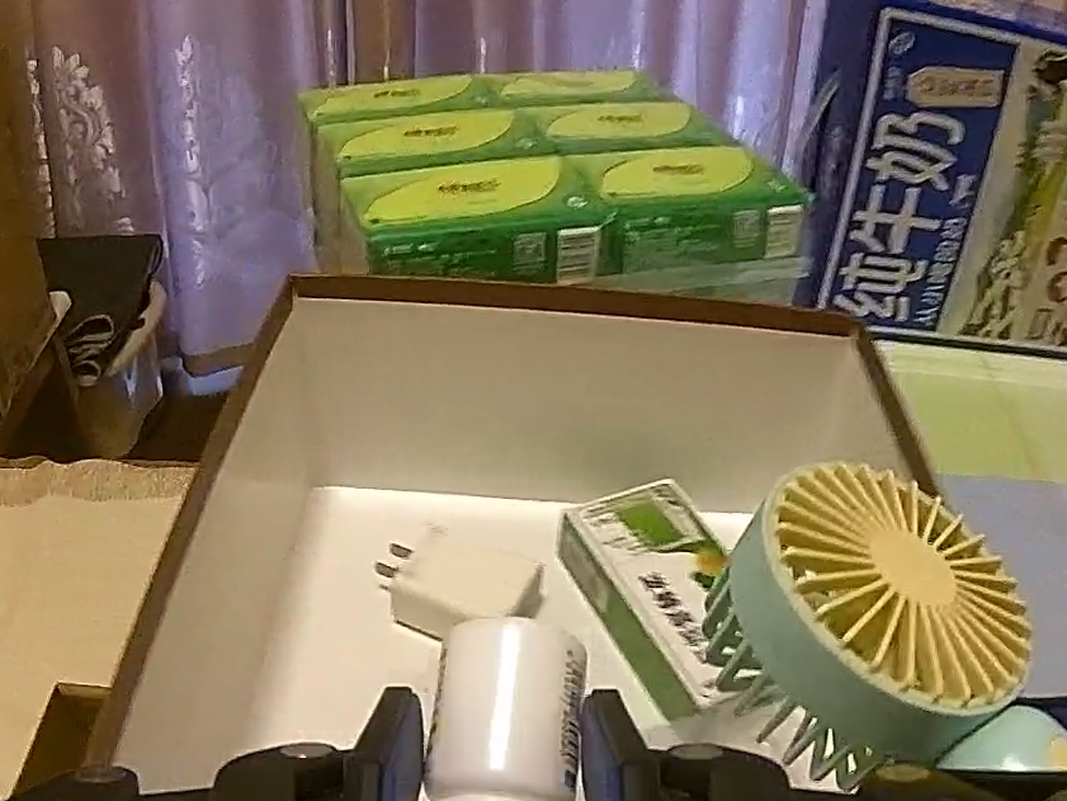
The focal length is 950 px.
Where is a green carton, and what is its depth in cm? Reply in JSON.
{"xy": [497, 220], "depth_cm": 46.7}
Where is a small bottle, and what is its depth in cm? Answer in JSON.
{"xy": [504, 724], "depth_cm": 15.1}
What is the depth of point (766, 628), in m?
0.16
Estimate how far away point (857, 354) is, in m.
0.38
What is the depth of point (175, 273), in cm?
160.8
